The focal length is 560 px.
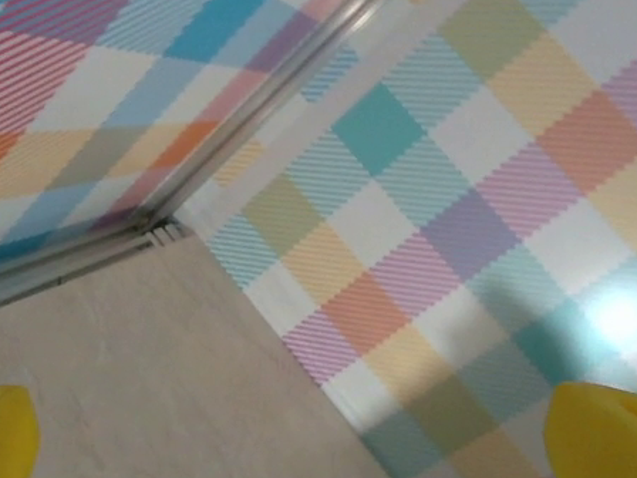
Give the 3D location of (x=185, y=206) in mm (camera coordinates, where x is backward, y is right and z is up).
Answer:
(-804, -194, 47)

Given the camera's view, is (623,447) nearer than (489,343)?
Yes

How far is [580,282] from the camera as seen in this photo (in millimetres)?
687

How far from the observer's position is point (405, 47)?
2.229 ft

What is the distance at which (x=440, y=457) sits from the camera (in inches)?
30.79

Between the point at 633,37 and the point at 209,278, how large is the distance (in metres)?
0.584

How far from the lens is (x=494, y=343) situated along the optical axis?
731 mm

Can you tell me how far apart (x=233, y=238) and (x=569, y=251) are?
434mm

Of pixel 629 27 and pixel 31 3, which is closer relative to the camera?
pixel 31 3

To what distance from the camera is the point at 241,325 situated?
75.1 centimetres

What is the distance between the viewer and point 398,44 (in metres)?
0.681

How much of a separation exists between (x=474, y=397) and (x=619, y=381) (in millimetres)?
171

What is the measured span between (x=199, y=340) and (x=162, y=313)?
2.18 inches

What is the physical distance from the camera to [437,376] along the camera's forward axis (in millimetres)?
759

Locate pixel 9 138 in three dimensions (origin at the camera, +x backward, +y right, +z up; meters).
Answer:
(-0.378, -0.219, 0.071)

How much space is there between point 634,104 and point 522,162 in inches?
5.20

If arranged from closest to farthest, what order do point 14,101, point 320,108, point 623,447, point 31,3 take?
point 623,447, point 31,3, point 14,101, point 320,108

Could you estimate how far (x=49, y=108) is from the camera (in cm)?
38.4

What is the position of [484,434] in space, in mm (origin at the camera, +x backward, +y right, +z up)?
(-759, 216, -256)

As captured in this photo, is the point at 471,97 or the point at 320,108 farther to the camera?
the point at 320,108

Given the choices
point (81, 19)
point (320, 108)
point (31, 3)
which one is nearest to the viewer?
point (31, 3)

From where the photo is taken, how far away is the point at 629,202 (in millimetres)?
654

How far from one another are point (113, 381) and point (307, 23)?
435mm
